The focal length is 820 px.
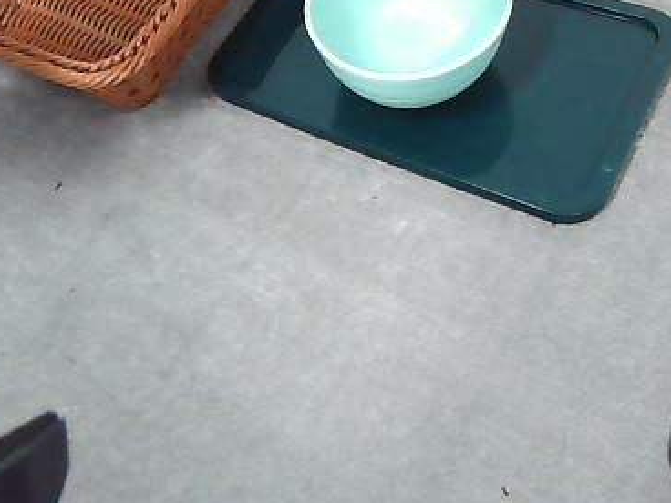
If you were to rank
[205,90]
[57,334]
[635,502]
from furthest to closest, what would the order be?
[205,90]
[57,334]
[635,502]

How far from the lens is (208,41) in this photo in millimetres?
552

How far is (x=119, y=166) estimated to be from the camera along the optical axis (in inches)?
20.11

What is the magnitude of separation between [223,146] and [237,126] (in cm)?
1.7

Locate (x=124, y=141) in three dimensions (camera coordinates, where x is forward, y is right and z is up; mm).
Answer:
(520, -132, 69)

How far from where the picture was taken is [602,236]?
0.439 meters

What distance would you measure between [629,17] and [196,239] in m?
0.298

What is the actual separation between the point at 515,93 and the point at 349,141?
104mm

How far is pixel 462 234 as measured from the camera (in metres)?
0.453

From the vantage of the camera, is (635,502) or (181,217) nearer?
(635,502)

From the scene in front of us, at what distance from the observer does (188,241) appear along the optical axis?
0.477 metres

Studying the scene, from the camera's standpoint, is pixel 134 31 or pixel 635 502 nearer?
pixel 635 502

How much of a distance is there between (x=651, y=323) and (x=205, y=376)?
0.231 meters

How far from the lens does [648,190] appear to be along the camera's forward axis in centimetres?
44.9

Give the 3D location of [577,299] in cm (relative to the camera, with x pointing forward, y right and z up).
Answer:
(42.4, 12.6, -2.5)

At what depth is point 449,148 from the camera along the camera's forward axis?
0.477 metres

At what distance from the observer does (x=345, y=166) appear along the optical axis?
0.487 meters

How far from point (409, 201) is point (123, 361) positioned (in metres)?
0.180

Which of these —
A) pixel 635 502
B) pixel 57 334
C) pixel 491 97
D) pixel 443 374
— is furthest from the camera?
pixel 491 97

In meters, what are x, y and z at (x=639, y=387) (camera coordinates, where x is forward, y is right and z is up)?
(0.397, 0.148, -0.066)

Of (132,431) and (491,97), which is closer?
(132,431)

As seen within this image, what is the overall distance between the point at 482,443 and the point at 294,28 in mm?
298

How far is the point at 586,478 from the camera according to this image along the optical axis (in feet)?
1.250
